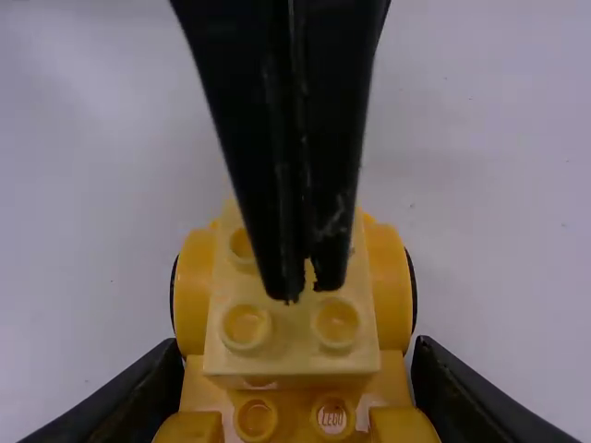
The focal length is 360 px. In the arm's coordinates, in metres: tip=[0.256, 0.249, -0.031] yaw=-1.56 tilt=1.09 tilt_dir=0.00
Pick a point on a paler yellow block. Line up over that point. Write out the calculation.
Paler yellow block: pixel (288, 344)
Where the gripper would land: (299, 358)
Error right in the picture ≈ -0.002 m
Error up in the picture ≈ -0.006 m (measured in the arm's xy plane; from this camera angle, the point appears above the landing spot)
Picture right, in the arm's axes = (cos(yaw), sin(yaw)) = (cos(-1.56), sin(-1.56)) = (0.011, -1.000)
Picture up, in the arm's axes = (-sin(yaw), cos(yaw)) = (1.000, 0.011)
Move = error right × picture right + error up × picture up = -0.002 × (0.011, -1.000) + (-0.006) × (1.000, 0.011) = (-0.006, 0.002) m
Target = tip + move = (0.256, 0.249) + (-0.006, 0.002) = (0.250, 0.251) m
Length of the move = √((-0.006)² + 0.002²) = 0.006 m
Lined up to begin with (within 0.02 m)? 0.006 < 0.02, so yes
